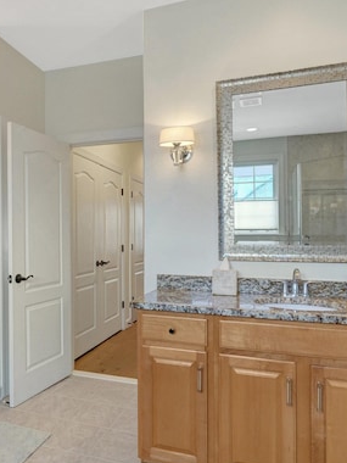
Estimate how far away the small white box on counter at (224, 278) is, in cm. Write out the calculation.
Opposite edges: (224, 256), (224, 296)
Actual size ≈ 23.4 cm
Size in pixels = 296 - 256 = 40 px
Focal length ≈ 360 px
Distance = focal length × actual size / size in pixels = 360 × 23.4 / 40 = 210.6 cm
